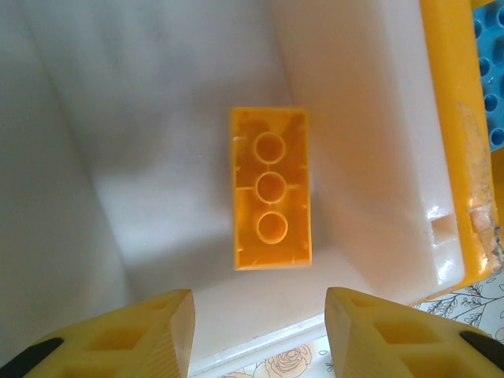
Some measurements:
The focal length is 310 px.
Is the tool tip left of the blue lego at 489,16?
Yes
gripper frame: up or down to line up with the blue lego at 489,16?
up
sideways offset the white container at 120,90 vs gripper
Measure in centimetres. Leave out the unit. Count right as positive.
-6.0
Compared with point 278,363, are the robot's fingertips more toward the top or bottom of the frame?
Top
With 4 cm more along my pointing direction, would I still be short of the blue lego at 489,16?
Yes
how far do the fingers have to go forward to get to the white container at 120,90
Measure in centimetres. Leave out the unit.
6.8
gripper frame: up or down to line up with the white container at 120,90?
up
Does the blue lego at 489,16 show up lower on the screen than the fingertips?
No
